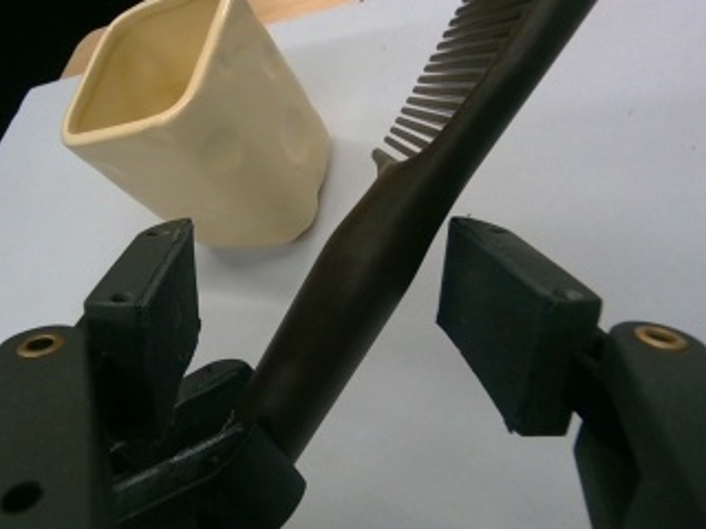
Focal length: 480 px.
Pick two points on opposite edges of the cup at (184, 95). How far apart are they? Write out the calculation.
True size: about 13.1 cm
Edge pixels: (104, 37), (317, 193)
Apparent size = sqrt((317 - 104)^2 + (193 - 37)^2) = 264 px
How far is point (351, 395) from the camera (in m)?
0.217
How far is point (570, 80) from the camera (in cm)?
23.3
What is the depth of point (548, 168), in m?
0.219
